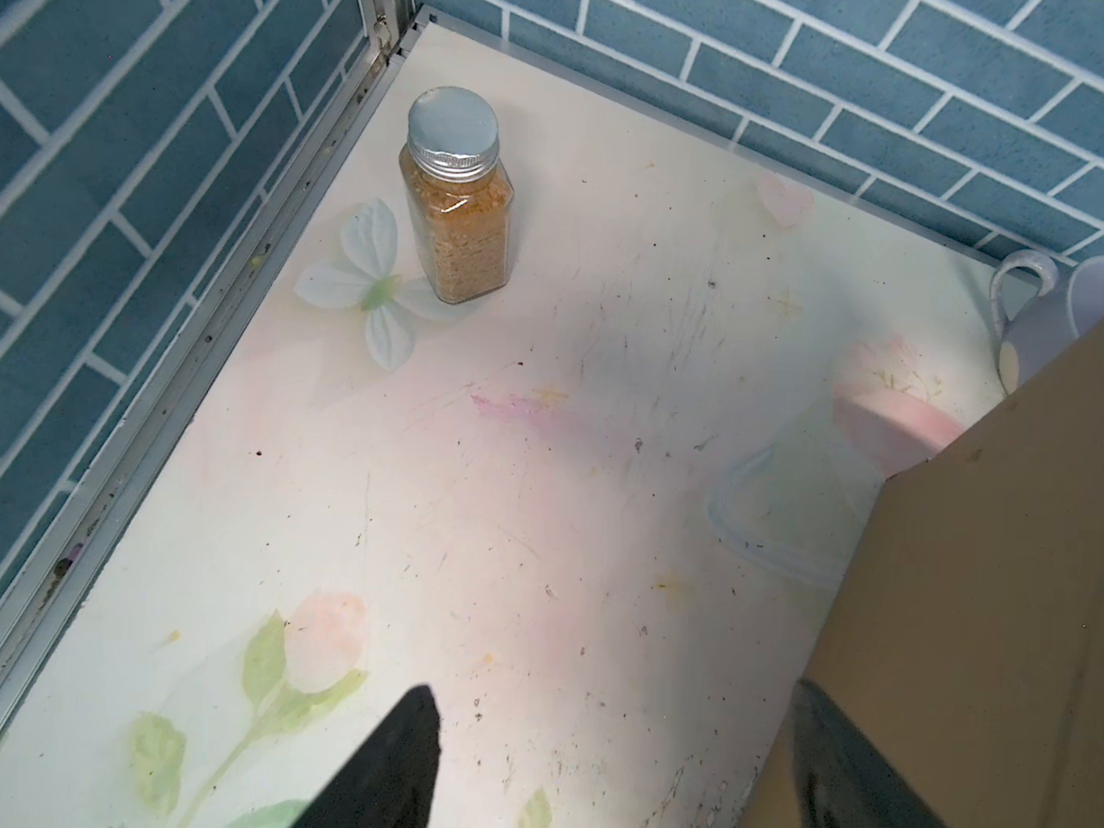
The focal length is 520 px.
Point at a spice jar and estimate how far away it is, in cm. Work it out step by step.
Pixel: (459, 184)
Edge pixels: (437, 88), (481, 294)
Size in the image = √((481 − 437)² + (294 − 88)²) = 211 px
Physical size ≈ 11.7 cm
Distance = focal length × physical size ÷ size in the image = 520 × 11.7 ÷ 211 = 28.8 cm
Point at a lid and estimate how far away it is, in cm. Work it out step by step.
Pixel: (453, 122)
Edge pixels: (453, 87), (453, 181)
Size in the image = 181 − 87 = 94 px
Physical size ≈ 4.4 cm
Distance = focal length × physical size ÷ size in the image = 520 × 4.4 ÷ 94 = 24.3 cm
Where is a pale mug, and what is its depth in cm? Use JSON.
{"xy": [1062, 311], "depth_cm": 36.1}
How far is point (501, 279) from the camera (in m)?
0.353
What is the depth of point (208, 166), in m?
0.336
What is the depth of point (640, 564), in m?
0.323
